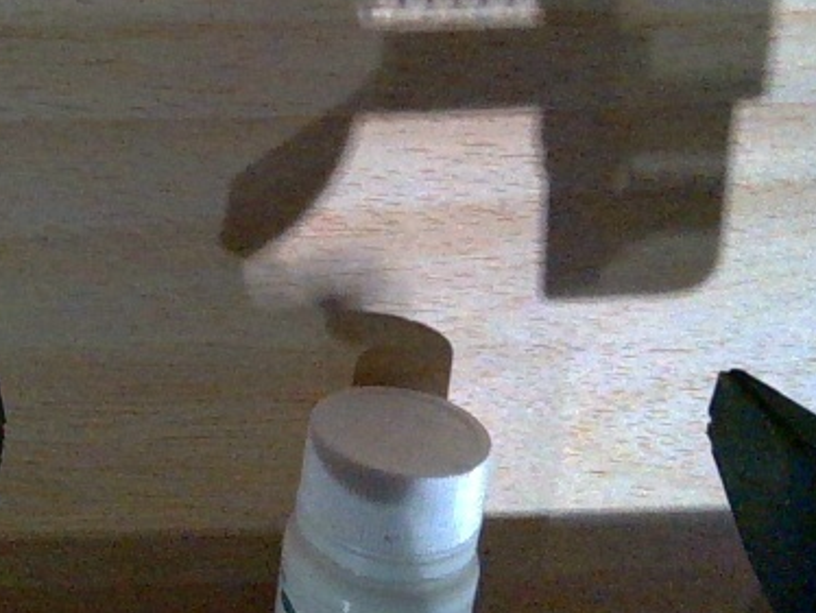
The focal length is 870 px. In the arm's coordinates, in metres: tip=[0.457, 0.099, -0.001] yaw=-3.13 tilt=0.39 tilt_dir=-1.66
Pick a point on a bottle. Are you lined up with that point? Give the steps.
Bottle: pixel (385, 550)
Spot straight below the gripper: (321, 325)
Offset right in the image ≈ 0.008 m
Offset up in the image ≈ -0.025 m
Image right, in the arm's axes = (cos(yaw), sin(yaw)) = (cos(-3.13), sin(-3.13)) = (-1.000, -0.012)
Image up, in the arm's axes = (-sin(yaw), cos(yaw)) = (0.012, -1.000)
Move = offset right · image right + offset up · image up = 0.008 · (-1.000, -0.012) + (-0.025) · (0.012, -1.000) = (-0.008, 0.025) m
Target = tip + move = (0.457, 0.099) + (-0.008, 0.025) = (0.449, 0.124) m
Distance to move = √((-0.008)² + 0.025²) = 0.026 m
Lined up (within 0.02 m)? 0.026 ≥ 0.02, so no
